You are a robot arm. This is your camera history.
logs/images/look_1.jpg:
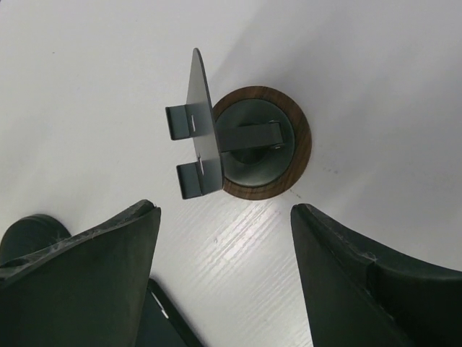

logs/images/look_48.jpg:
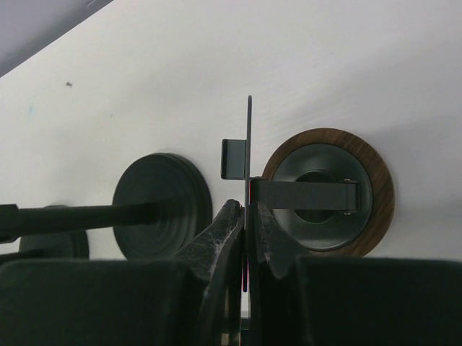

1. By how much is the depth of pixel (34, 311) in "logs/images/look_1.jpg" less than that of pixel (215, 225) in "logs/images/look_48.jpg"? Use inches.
2.1in
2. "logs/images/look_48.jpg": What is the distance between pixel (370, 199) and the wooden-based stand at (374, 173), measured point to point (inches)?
0.7in
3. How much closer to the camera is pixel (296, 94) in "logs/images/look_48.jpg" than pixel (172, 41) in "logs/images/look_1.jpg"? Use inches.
1.9in
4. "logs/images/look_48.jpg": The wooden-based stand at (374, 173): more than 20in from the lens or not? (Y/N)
N
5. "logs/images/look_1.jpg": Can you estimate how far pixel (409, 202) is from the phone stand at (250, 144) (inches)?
4.9in
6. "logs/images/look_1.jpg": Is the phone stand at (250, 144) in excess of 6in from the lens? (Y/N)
Y
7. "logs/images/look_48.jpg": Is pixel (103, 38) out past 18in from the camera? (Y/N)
N
